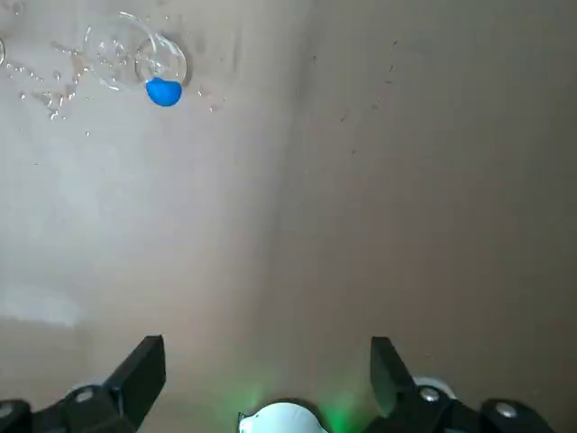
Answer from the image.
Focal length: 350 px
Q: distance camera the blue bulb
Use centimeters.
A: The camera sees the blue bulb at a depth of 36.1 cm.
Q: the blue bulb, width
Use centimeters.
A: Width-wise, the blue bulb comes in at 3.5 cm.
